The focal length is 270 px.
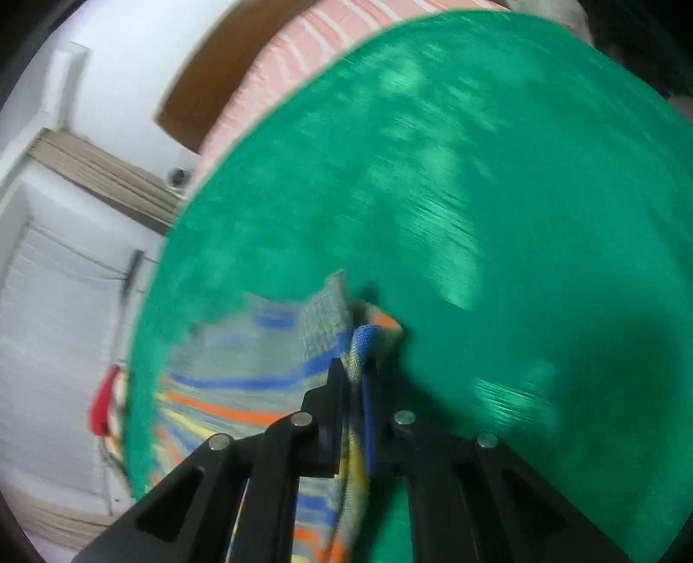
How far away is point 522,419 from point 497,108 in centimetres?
17.6

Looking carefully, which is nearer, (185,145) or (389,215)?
(389,215)

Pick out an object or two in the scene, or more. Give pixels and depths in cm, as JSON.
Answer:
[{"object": "garment", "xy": [243, 389], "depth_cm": 19.6}, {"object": "green bedspread", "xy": [433, 173], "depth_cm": 14.1}]

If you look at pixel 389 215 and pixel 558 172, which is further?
pixel 389 215

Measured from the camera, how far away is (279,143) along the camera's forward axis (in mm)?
392

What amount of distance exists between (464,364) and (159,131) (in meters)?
2.33

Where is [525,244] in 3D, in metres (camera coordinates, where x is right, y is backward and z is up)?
(0.076, -0.095, 0.023)

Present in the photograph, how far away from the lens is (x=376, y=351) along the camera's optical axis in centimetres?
11.8

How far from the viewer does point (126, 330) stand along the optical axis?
5.789 ft

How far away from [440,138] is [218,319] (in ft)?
0.93

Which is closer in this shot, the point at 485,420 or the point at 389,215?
the point at 485,420

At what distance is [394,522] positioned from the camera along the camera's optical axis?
0.319 feet

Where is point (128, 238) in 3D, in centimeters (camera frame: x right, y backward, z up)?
(-191.8, -170.1, 52.6)

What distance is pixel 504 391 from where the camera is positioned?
0.285 ft

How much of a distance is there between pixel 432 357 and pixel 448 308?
0.91 inches

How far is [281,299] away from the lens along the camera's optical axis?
0.21 meters

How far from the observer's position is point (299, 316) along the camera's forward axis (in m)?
0.18

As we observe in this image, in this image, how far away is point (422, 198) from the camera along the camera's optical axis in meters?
0.14
